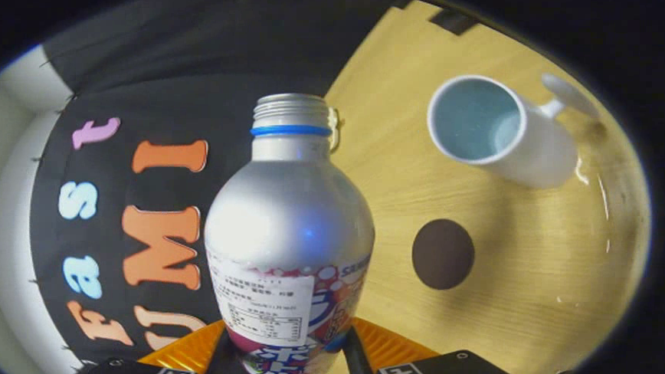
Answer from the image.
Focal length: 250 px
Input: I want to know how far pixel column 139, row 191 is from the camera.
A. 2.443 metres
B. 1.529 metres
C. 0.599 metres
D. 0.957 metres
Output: C
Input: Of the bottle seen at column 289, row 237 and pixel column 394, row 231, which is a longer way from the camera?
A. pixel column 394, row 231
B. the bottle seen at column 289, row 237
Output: A
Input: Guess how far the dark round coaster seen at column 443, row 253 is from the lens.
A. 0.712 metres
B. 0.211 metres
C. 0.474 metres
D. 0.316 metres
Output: B
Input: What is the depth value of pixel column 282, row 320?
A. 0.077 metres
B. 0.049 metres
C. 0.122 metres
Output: A
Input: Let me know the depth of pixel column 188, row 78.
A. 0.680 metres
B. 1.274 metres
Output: A
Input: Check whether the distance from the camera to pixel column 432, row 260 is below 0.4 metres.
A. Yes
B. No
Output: A
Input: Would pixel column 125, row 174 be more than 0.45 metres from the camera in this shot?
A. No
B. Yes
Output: B
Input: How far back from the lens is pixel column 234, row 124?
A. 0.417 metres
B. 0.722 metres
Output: B
